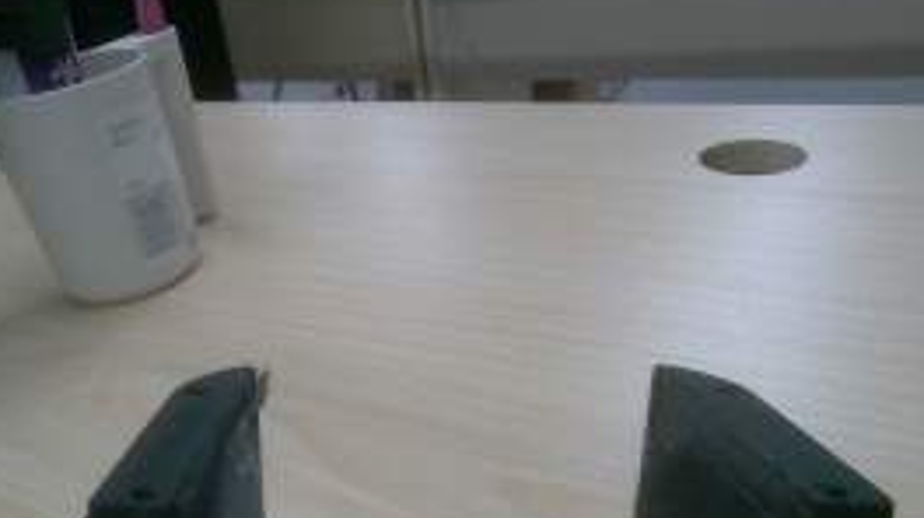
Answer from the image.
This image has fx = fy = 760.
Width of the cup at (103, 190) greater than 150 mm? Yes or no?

no

